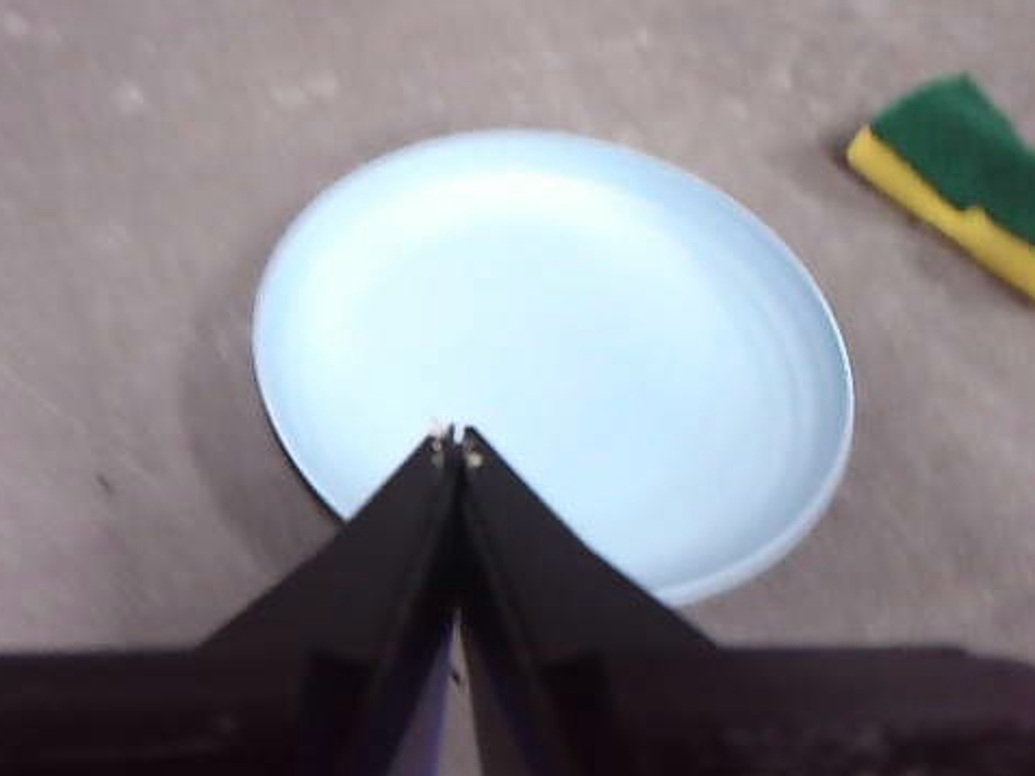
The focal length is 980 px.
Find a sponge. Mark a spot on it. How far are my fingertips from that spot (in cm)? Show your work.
Where the fingertips would meet: at (454, 460), depth: about 13.3 cm
Sponge: at (999, 187), depth: about 39.4 cm
Ahead = object depth - fingertip depth = 39.4 - 13.3 = 26.1 cm
Right of the fingertips: about 21.7 cm
Down from the fingertips: about -5.7 cm
Total distance = sqrt(ahead^2 + right^2 + down^2) = sqrt(26.1^2 + 21.7^2 + (-5.7)^2) = 34.4 cm
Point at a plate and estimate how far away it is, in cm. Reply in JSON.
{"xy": [552, 354], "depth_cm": 35.4}
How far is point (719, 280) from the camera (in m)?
0.376
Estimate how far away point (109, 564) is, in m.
0.293
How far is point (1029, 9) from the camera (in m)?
0.557
